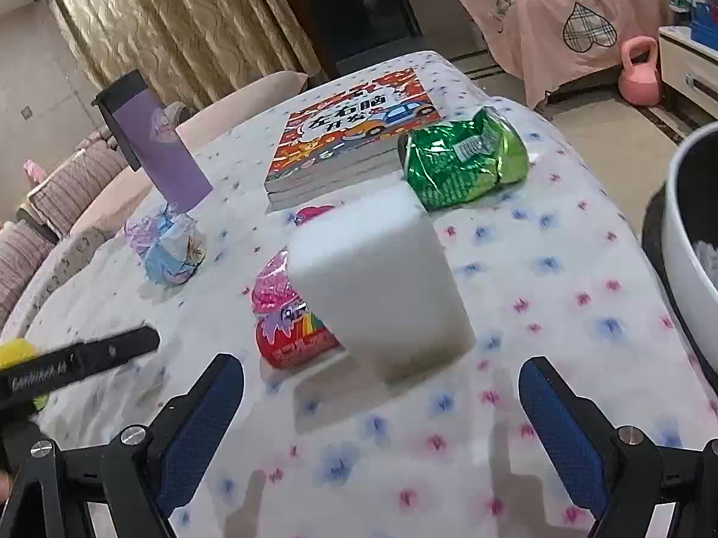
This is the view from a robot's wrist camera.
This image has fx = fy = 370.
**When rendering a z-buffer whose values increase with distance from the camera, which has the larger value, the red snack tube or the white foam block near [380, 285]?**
the red snack tube

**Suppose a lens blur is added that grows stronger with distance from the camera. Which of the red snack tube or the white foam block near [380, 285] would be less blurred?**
the white foam block

